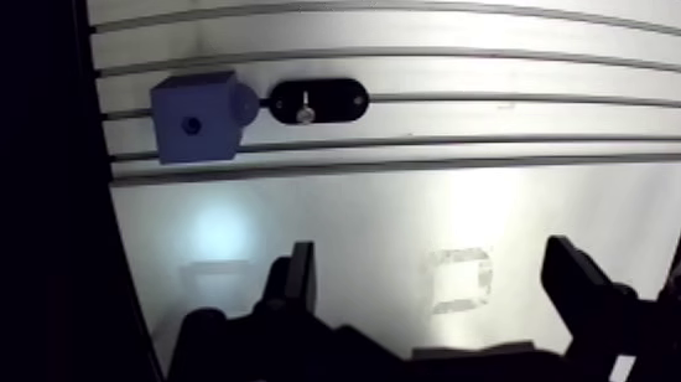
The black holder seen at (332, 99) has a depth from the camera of 49 centimeters.
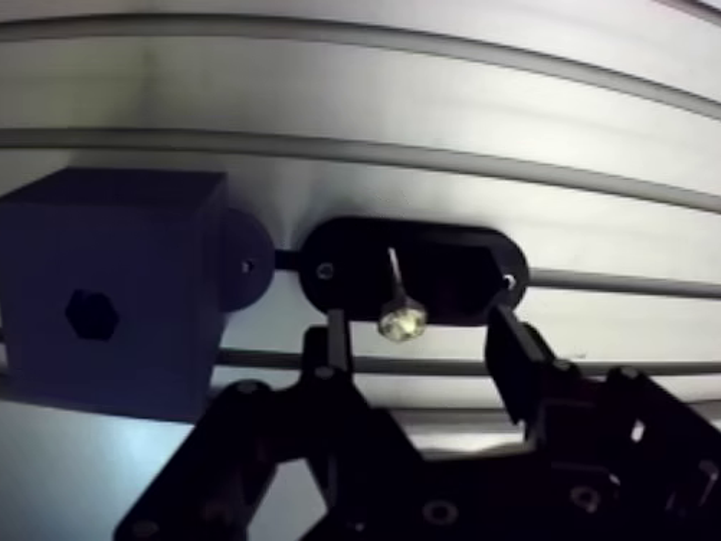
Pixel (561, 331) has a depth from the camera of 27 centimeters.
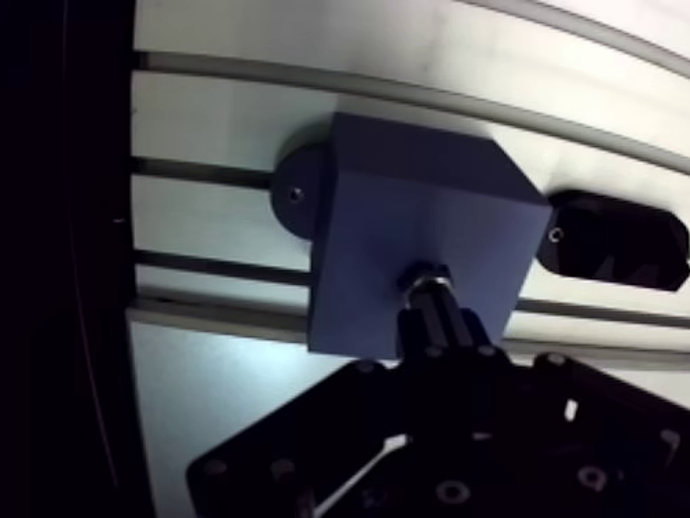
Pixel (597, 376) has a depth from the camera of 12 centimeters.
